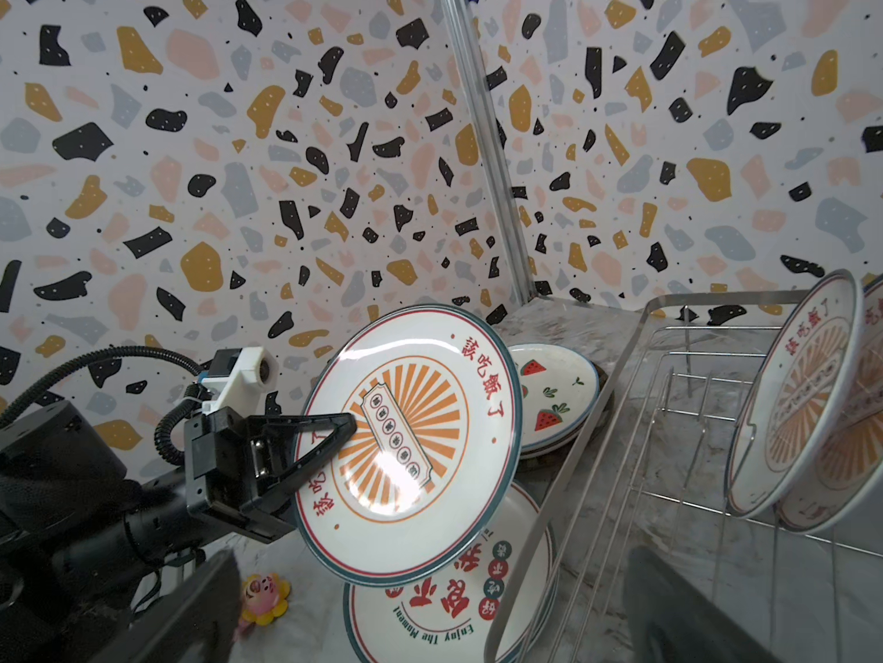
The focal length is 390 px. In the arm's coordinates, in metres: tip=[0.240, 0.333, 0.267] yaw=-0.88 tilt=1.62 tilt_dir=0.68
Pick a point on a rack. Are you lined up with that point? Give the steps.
Rack: pixel (869, 604)
Where the gripper would land if lowered straight down: below the picture
Gap right in the picture: about 0.221 m
Gap up in the picture: about 0.100 m
Picture right, in the arm's axes = (cos(yaw), sin(yaw)) = (cos(-0.88), sin(-0.88)) = (0.637, -0.771)
Picture up, in the arm's axes = (-sin(yaw), cos(yaw)) = (0.771, 0.637)
Move = gap right * picture right + gap up * picture up = 0.221 * (0.637, -0.771) + 0.100 * (0.771, 0.637) = (0.218, -0.107) m
Target = tip + move = (0.240, 0.333) + (0.218, -0.107) = (0.458, 0.226) m
Distance to move = sqrt(0.218^2 + (-0.107)^2) = 0.243 m
Lined up (within 0.02 m)? 0.243 >= 0.02, so no
